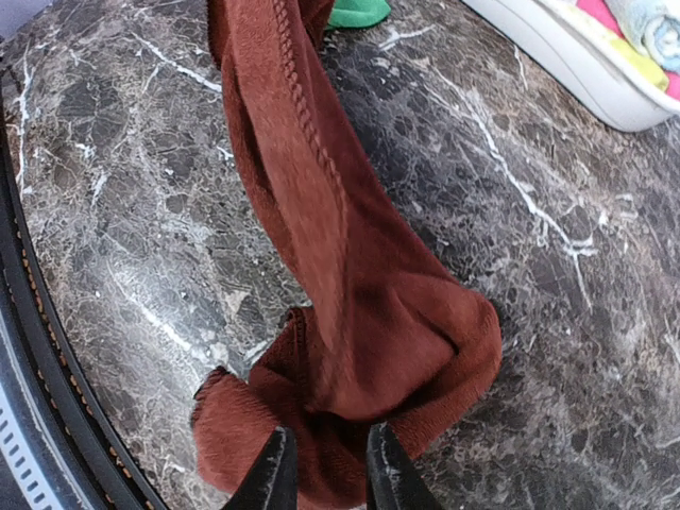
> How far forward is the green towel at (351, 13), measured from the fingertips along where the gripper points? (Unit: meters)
0.28 meters
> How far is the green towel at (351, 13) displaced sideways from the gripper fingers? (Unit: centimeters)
2 centimeters right
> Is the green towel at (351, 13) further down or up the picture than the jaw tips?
up
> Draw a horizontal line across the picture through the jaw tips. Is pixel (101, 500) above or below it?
below
